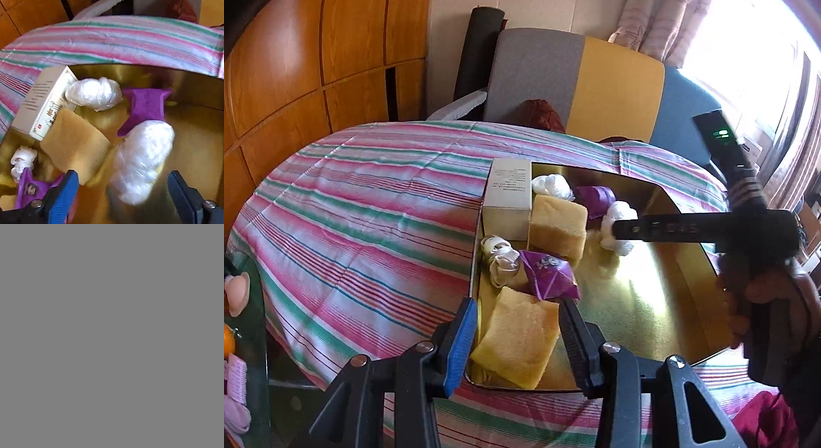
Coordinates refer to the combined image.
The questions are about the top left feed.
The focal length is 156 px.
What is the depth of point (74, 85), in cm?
17.0
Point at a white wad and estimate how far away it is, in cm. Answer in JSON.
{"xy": [144, 159], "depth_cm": 11.8}
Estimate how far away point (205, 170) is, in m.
0.14
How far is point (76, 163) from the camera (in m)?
0.14
